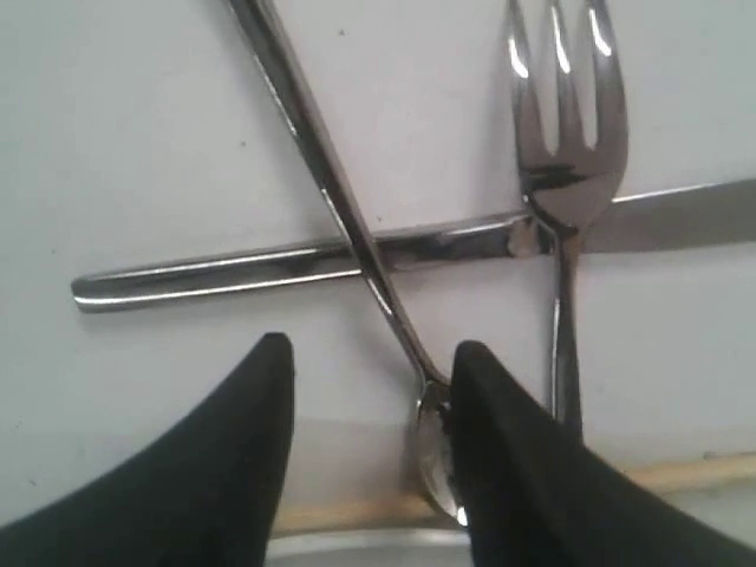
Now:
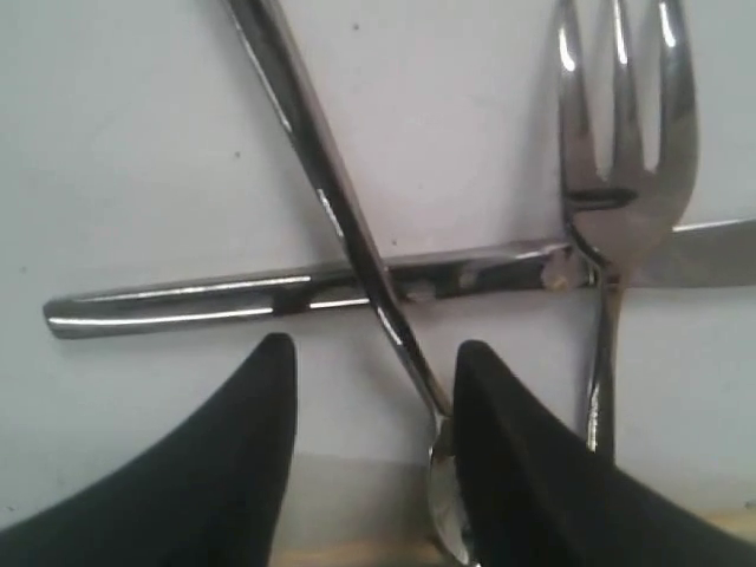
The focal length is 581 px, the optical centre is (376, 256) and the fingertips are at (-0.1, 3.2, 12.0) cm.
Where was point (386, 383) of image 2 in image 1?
[378, 348]
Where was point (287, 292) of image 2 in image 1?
[290, 265]
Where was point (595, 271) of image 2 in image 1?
[553, 239]
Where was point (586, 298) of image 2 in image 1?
[546, 264]
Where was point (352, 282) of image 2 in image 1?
[345, 255]
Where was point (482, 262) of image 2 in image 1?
[456, 234]
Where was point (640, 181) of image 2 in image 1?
[583, 157]
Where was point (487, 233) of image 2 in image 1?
[458, 206]
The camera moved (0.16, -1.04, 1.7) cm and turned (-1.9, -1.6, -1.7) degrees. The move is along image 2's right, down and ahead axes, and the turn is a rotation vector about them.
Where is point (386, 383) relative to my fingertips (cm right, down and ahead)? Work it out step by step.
Match in image 1: (378, 348)
Lens distortion: small
Corrected for the turn = (378, 348) rotated by (1.9, 1.6, 1.7) degrees = (392, 329)
Parallax in y = 329 - 383 = -54 px
Pixels from centre = 329 - 256 = 73 px
Depth = (focal length * move down - pixels from centre * move ahead) / parallax = (581 * (-1.04) - 73 * 1.7) / (-54) = (-604.24 - 124.1) / (-54) = -728.34 / (-54) = 13.5 cm
Right of the camera = (x - centre x) * depth / focal length = (386 - 376) * 13.5 / 581 = 0.2 cm
Down from the camera = (y - centre y) * depth / focal length = (383 - 256) * 13.5 / 581 = 3.0 cm
From the fingertips = (right, down, depth) - fingertips = (0.2, 3.0, 13.5) - (-0.1, 3.2, 12.0) = (0.3, -0.2, 1.5) cm
Between the fingers? maybe
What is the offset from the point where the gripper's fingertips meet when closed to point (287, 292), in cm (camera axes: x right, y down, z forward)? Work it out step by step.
Match in image 1: (290, 265)
Lens distortion: small
Corrected for the turn = (290, 265) rotated by (1.9, 1.6, 1.7) degrees = (307, 243)
Parallax in y = 243 - 292 = -49 px
Pixels from centre = 243 - 256 = -13 px
Depth = (focal length * move down - pixels from centre * move ahead) / parallax = (581 * (-1.04) - (-13) * 1.7) / (-49) = (-604.24 - (-22.1)) / (-49) = -582.14 / (-49) = 11.9 cm
Right of the camera = (x - centre x) * depth / focal length = (287 - 376) * 11.9 / 581 = -1.8 cm
Down from the camera = (y - centre y) * depth / focal length = (292 - 256) * 11.9 / 581 = 0.7 cm
From the fingertips = (right, down, depth) - fingertips = (-1.8, 0.7, 11.9) - (-0.1, 3.2, 12.0) = (-1.7, -2.5, -0.1) cm
Between the fingers? no
